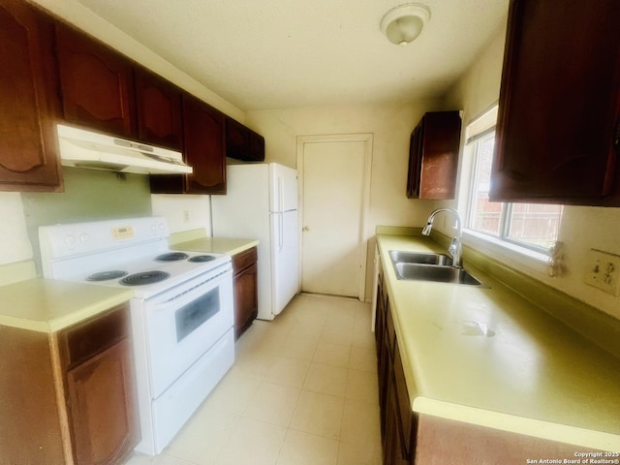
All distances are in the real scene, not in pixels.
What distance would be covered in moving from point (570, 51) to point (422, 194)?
1620 millimetres

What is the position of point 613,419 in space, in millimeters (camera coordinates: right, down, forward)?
(643, 397, 512)

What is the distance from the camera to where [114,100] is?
134 centimetres

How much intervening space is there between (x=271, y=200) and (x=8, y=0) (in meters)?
1.81

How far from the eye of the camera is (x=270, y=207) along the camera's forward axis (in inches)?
97.7

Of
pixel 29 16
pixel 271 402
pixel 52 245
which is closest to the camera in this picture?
pixel 29 16

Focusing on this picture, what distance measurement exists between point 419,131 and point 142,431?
9.65 feet

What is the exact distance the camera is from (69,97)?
113cm

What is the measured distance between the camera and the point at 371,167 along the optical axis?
2977 mm

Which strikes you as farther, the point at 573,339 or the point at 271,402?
the point at 271,402

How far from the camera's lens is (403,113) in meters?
2.81

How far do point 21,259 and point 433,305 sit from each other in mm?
2000

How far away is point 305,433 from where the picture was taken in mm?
1437

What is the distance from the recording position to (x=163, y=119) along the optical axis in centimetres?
167

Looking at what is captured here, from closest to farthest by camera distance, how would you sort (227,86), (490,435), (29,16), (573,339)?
(490,435) < (573,339) < (29,16) < (227,86)

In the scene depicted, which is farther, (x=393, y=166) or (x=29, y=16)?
(x=393, y=166)

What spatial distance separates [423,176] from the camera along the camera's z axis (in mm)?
2164

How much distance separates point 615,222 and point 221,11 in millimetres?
2065

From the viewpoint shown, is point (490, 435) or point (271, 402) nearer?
point (490, 435)

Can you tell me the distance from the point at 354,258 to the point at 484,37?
2351 millimetres

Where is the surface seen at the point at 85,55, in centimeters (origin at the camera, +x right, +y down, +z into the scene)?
(-110, -87, 119)

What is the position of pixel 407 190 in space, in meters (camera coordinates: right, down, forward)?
(1.15, -0.50, 2.86)

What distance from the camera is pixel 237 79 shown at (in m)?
2.29
